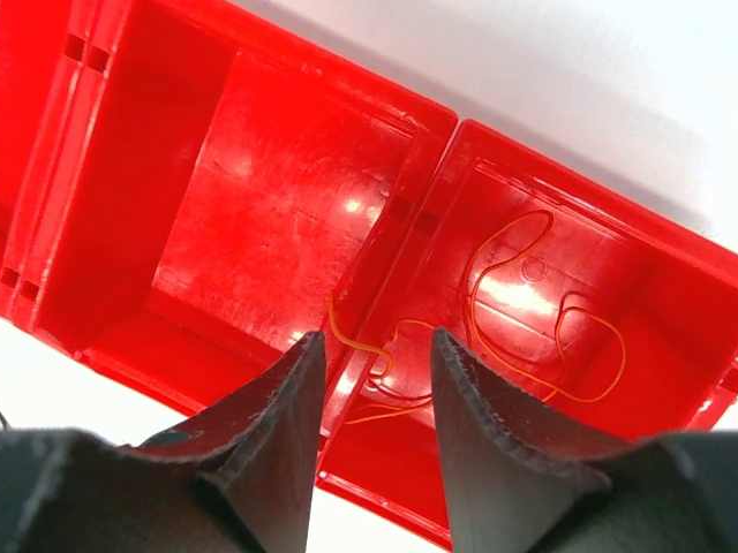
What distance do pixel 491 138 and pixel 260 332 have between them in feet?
0.53

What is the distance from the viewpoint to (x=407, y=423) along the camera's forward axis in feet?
0.84

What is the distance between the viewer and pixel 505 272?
0.23 meters

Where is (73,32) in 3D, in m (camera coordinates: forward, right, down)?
(0.164, -0.096, -0.080)

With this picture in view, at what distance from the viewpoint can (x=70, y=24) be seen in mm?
163

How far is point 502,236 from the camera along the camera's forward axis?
230mm

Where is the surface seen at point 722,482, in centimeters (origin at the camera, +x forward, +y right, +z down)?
(3.0, 2.2, 1.3)

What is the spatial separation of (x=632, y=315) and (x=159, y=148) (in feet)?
0.72

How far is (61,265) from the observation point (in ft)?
0.62

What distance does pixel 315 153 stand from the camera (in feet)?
0.78

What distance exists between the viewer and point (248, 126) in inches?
9.42

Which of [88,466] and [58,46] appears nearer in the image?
[88,466]

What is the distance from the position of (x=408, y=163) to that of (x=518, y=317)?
114mm

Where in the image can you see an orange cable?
[558, 335]

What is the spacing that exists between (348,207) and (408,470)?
132 millimetres

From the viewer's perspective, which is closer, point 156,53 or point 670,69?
point 156,53

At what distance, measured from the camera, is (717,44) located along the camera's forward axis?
8.00 inches
